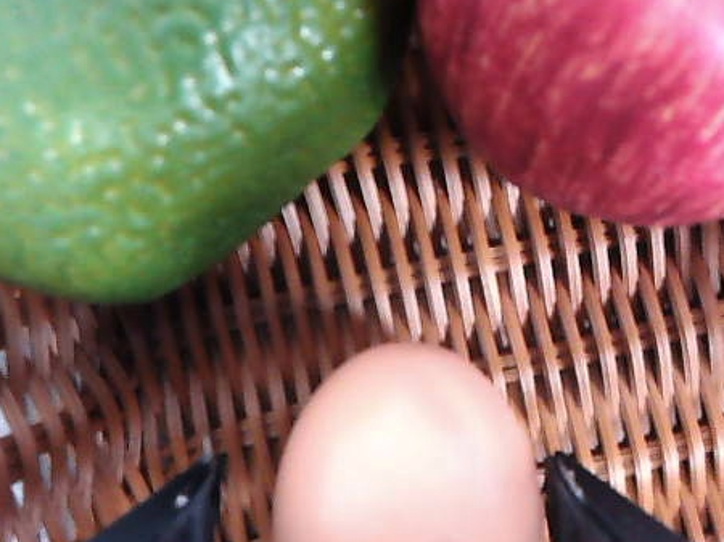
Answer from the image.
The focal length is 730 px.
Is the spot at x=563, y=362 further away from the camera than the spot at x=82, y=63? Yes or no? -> Yes
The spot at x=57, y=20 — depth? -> 8.7 cm
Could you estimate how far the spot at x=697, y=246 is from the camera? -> 13.8 cm
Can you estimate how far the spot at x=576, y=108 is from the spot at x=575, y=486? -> 5.8 cm
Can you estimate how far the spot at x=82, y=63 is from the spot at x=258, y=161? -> 2.3 cm
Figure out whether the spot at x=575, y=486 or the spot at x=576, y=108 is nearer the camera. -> The spot at x=576, y=108
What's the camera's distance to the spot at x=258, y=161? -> 9.8 cm
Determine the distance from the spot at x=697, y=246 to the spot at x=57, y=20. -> 11.4 cm
